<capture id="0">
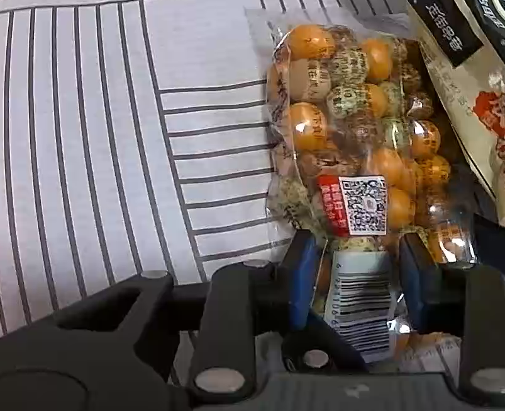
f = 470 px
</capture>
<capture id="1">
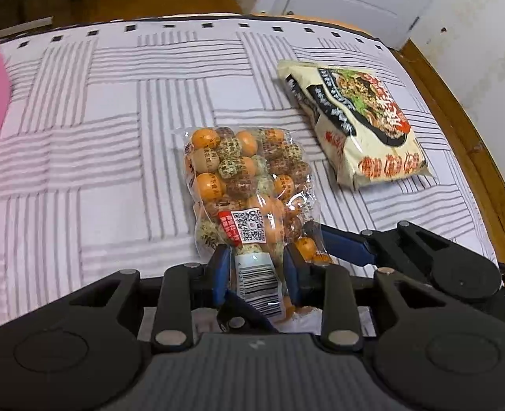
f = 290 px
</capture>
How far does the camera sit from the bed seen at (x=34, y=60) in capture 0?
180 mm
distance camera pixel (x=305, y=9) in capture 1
1139 mm
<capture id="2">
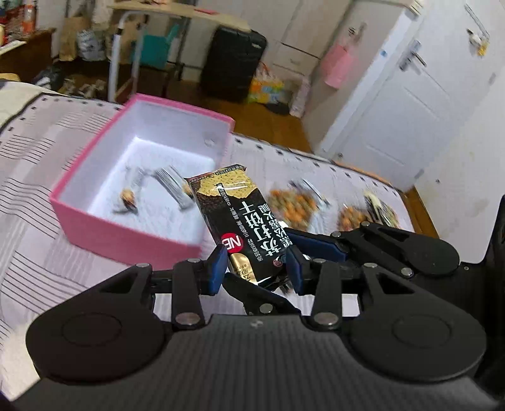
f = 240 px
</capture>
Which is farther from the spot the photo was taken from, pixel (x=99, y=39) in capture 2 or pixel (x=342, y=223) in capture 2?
Pixel (x=99, y=39) in capture 2
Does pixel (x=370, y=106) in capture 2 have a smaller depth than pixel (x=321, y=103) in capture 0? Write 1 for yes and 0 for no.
0
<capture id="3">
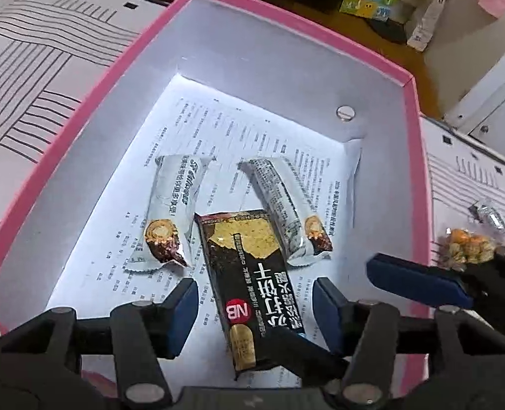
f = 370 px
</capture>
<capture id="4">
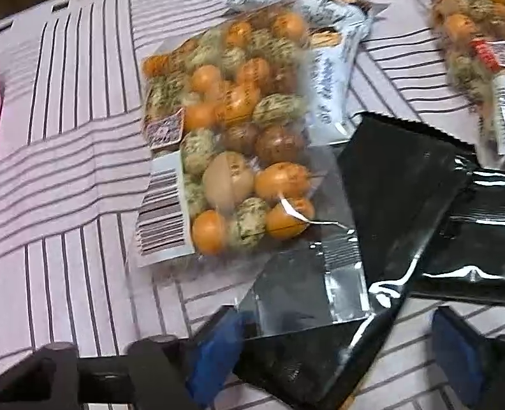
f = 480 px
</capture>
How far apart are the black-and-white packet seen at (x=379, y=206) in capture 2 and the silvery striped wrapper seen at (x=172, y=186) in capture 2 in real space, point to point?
441 mm
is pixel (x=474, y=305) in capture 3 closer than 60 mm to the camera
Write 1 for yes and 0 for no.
0
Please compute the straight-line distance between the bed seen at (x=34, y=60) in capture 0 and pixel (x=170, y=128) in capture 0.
69 mm
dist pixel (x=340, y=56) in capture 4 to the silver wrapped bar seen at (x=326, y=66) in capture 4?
15 mm
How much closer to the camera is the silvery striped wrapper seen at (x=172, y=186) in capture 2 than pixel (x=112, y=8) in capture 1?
587 mm
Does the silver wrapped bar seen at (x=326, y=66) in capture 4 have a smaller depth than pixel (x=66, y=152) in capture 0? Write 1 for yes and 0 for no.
0
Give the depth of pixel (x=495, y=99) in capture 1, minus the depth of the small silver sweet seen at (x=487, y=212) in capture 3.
642 mm
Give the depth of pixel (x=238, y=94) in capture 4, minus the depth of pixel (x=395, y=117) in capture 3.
-103 mm
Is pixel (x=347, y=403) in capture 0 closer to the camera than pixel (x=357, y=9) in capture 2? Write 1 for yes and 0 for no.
1
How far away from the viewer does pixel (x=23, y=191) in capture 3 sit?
143 mm
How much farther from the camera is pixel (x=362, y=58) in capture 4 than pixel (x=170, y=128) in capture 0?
82 mm
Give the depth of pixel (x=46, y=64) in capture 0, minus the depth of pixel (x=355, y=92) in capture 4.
-67 mm
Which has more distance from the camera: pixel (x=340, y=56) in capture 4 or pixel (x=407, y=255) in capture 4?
Pixel (x=340, y=56) in capture 4
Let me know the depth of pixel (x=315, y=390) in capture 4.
148 mm
